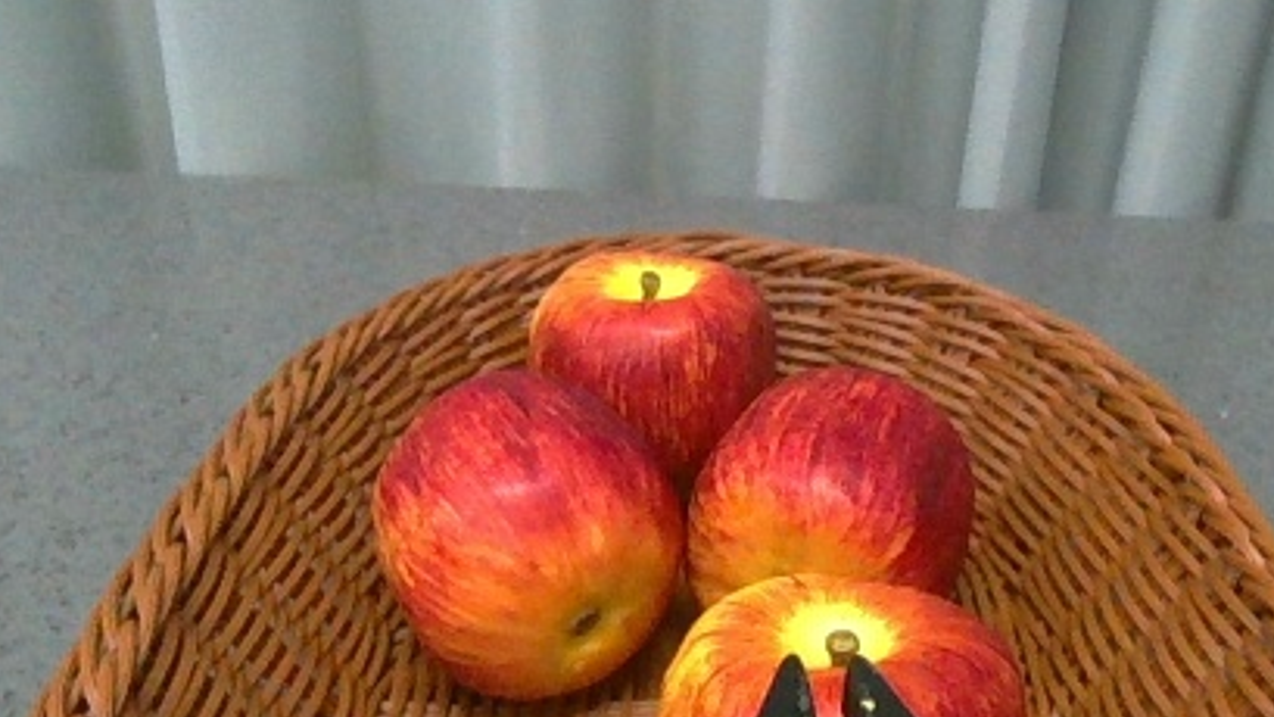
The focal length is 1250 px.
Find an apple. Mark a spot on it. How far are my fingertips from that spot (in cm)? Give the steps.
Where the fingertips would meet: at (813, 640), depth: about 10.2 cm
Apple: at (524, 512), depth: about 26.3 cm
Forward = object depth - fingertip depth = 26.3 - 10.2 = 16.1 cm
Right of the fingertips: about -4.5 cm
Down from the fingertips: about 0.2 cm
Straight-line distance = sqrt(forward^2 + right^2 + down^2) = sqrt(16.1^2 + (-4.5)^2 + 0.2^2) = 16.7 cm
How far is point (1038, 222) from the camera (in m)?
0.614
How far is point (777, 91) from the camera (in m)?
0.609
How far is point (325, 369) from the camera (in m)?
0.320
